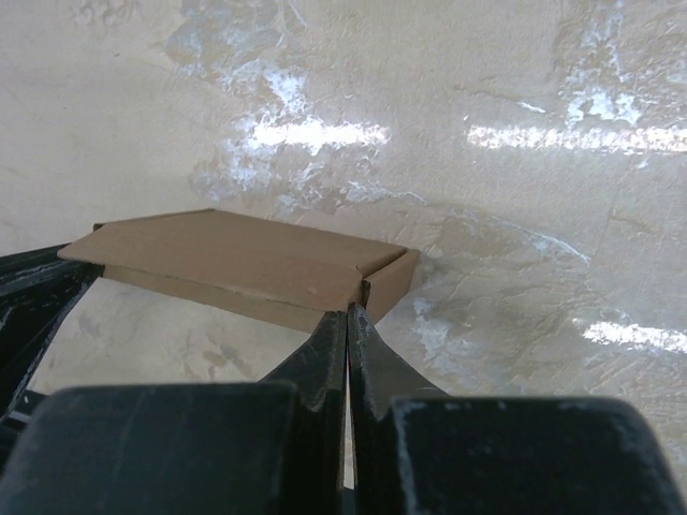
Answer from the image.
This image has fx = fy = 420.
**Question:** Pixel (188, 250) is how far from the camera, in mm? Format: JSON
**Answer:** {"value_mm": 181}

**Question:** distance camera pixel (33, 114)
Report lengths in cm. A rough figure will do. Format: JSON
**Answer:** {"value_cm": 31}

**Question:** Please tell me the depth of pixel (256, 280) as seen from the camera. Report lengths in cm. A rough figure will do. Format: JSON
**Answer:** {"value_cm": 16}

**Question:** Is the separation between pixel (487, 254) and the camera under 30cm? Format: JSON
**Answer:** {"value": true}

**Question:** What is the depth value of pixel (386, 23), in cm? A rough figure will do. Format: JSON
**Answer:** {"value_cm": 21}

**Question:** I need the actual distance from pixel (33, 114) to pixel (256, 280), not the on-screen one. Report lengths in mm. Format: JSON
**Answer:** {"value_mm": 275}

